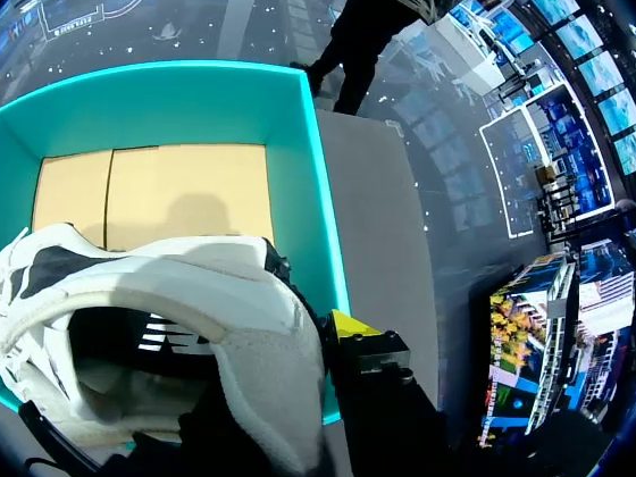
the surface at (x=387, y=181) depth estimate: 15.7 inches
line length the surface at (x=434, y=105) to the surface at (x=237, y=75): 96.4 inches
sensor-to-surface at (x=237, y=75) distance: 6.6 inches
the surface at (x=170, y=191) vs the surface at (x=323, y=228) nearer: The surface at (x=323, y=228)
camera depth of the surface at (x=399, y=199): 15.8 inches
the surface at (x=387, y=181) ↔ the surface at (x=399, y=199) distance: 1.5 inches
range the surface at (x=170, y=191) to the surface at (x=323, y=228): 7.7 inches
distance camera to the surface at (x=434, y=105): 75.9 inches
